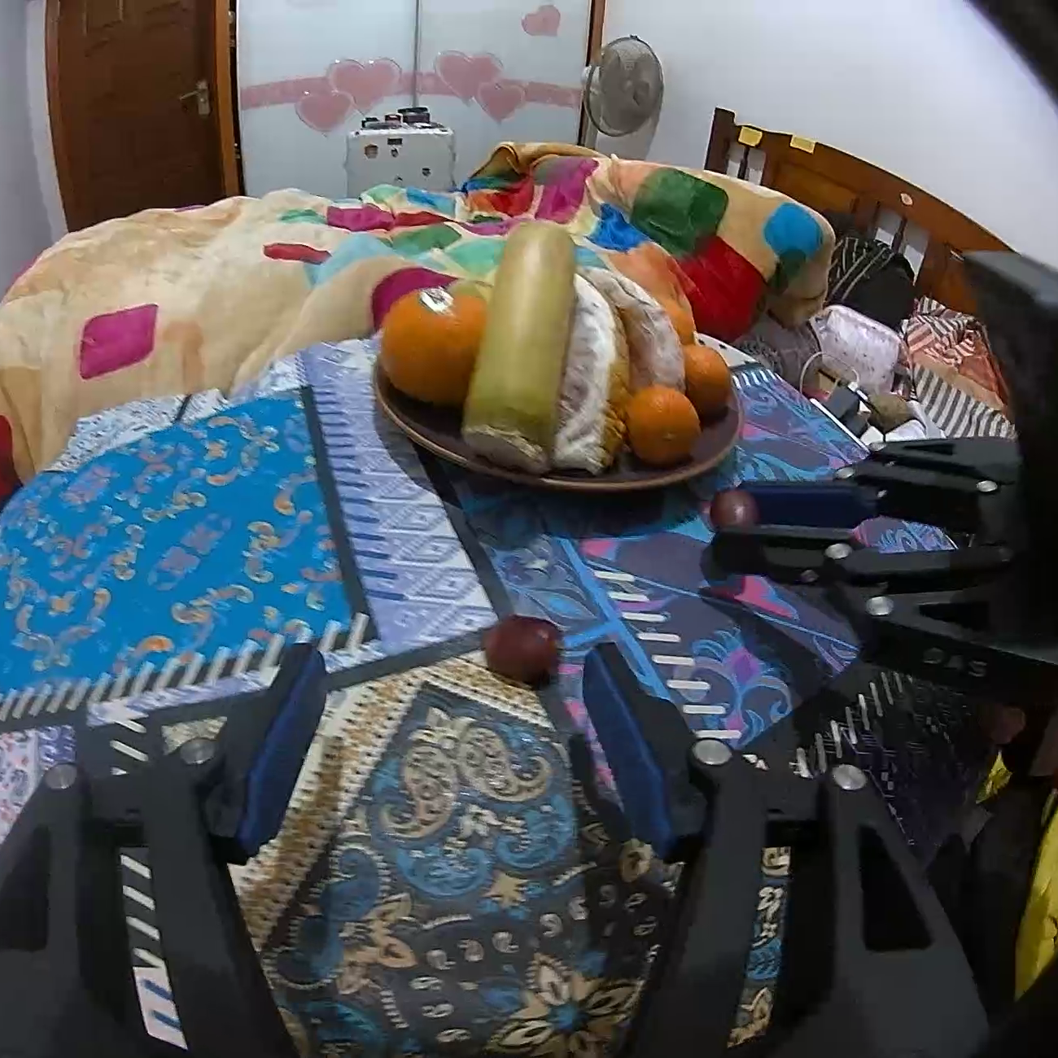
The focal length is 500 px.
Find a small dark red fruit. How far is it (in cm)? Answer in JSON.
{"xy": [520, 648], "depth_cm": 14.6}
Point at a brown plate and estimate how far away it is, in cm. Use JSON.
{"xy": [435, 427], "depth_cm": 22.2}
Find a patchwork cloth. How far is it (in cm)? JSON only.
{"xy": [154, 303], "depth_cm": 41.2}
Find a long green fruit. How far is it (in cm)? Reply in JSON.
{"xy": [511, 409], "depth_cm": 16.9}
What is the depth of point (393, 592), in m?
0.175
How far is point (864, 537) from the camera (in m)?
0.194
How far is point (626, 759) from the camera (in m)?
0.085
